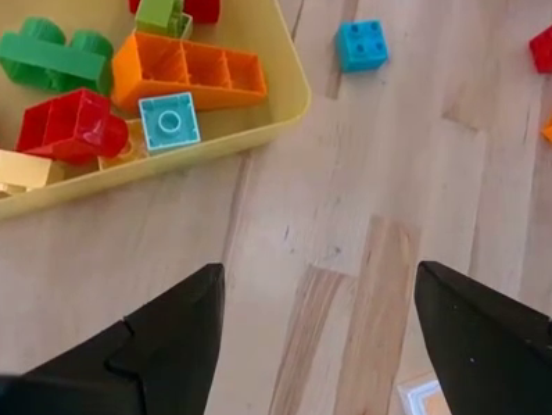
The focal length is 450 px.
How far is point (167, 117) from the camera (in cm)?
28.0
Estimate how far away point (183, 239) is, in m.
0.31
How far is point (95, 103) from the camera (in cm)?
26.0
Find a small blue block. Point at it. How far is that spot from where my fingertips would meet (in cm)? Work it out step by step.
Where the fingertips would meet: at (325, 279), depth ≈ 11.0 cm
Small blue block: at (361, 46), depth ≈ 33.9 cm
Ahead = object depth - fingertip depth = 33.9 - 11.0 = 22.9 cm
Right of the fingertips ≈ 4.8 cm
Down from the fingertips ≈ -13.6 cm
Straight-line distance = √(ahead² + right² + down²) = √(22.9² + 4.8² + (-13.6)²) = 27.1 cm
